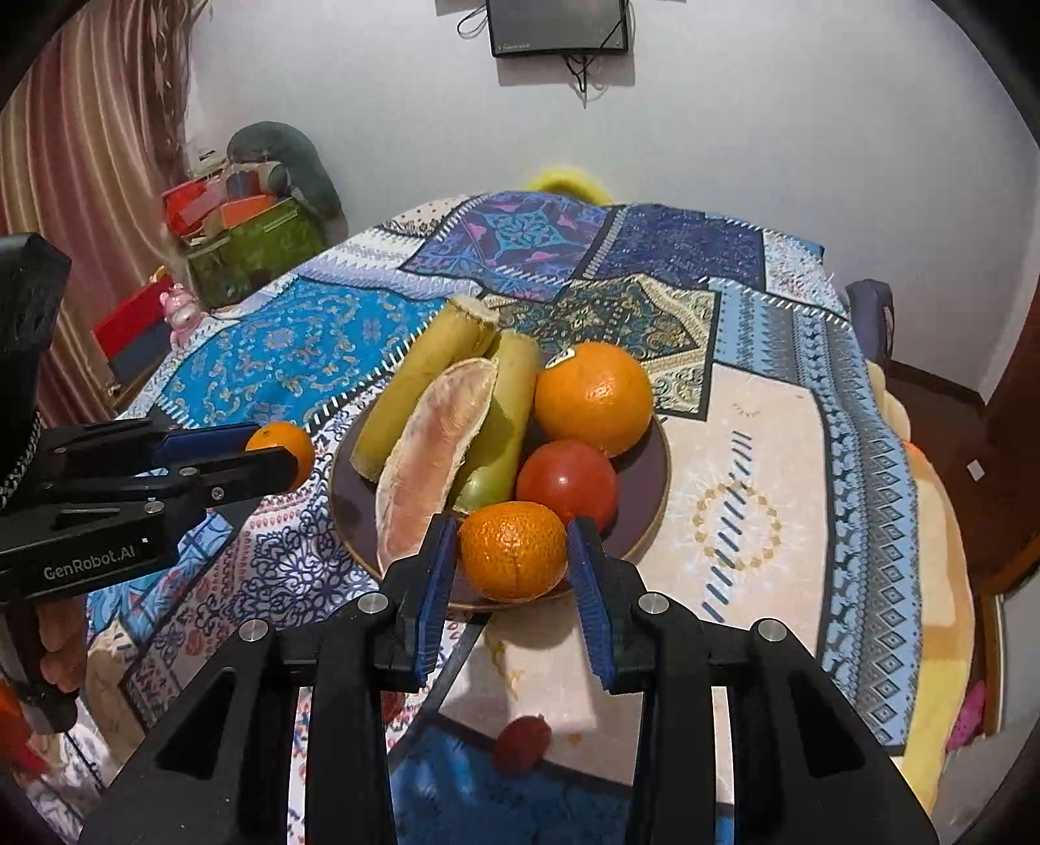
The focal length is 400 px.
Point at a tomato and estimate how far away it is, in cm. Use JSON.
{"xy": [567, 481], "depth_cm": 17.0}
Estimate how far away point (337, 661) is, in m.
0.060
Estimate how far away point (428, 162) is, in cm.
114.0
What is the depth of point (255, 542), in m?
0.209
